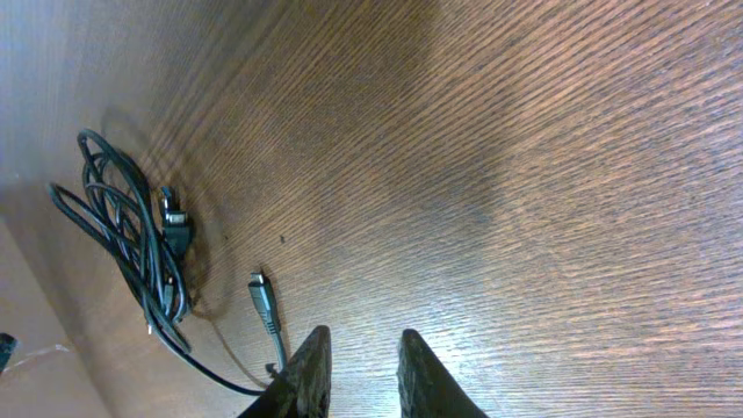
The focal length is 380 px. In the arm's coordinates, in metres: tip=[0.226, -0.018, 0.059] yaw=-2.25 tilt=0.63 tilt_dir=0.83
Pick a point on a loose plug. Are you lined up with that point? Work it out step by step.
Loose plug: at (261, 295)
Spot straight below the gripper: (475, 240)
Error right in the picture ~ -0.135 m
Error up in the picture ~ -0.081 m
Picture right, in the arm's axes = (cos(yaw), sin(yaw)) = (cos(-2.25), sin(-2.25)) = (-0.628, -0.778)
Picture up, in the arm's axes = (-sin(yaw), cos(yaw)) = (0.778, -0.628)
Move = error right * picture right + error up * picture up = -0.135 * (-0.628, -0.778) + (-0.081) * (0.778, -0.628) = (0.022, 0.156) m
Goal = tip + move = (0.226, -0.018) + (0.022, 0.156) = (0.248, 0.138) m
Distance to move = sqrt(0.022**2 + 0.156**2) = 0.158 m
Lined up (within 0.02 m)? 0.158 >= 0.02, so no
